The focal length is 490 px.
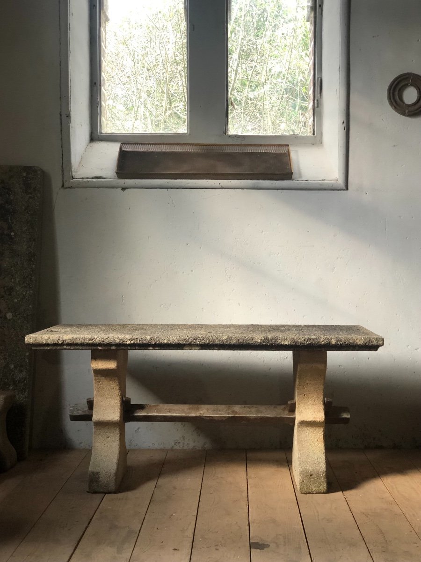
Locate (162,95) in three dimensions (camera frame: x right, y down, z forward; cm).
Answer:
(-29, -110, 290)

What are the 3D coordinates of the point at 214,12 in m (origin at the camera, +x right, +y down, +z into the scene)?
(0.02, -1.52, 2.77)

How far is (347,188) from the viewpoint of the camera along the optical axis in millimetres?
2625

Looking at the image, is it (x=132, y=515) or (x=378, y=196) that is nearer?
(x=132, y=515)

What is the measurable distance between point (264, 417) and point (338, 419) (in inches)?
13.0

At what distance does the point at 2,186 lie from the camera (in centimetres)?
256

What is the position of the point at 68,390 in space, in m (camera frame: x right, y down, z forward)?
(-0.77, 0.60, 2.66)

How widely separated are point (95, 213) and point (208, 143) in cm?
77

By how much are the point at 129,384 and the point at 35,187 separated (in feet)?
3.83

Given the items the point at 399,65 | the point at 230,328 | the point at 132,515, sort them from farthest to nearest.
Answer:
the point at 399,65 > the point at 230,328 > the point at 132,515

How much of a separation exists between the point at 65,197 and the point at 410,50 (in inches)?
79.0

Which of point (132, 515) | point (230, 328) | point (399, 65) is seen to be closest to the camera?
point (132, 515)

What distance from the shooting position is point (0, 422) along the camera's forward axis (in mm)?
2330

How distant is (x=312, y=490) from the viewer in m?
2.07

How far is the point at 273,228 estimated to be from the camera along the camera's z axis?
8.66 ft

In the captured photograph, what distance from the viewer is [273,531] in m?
1.74

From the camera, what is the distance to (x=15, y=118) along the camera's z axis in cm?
264

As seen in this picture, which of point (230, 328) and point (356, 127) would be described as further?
point (356, 127)

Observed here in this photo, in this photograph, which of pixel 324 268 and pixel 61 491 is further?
pixel 324 268

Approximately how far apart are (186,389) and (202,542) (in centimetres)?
104

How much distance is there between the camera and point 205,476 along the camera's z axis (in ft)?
7.39

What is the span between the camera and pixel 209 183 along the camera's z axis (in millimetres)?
2641

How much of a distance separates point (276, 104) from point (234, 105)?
10.1 inches
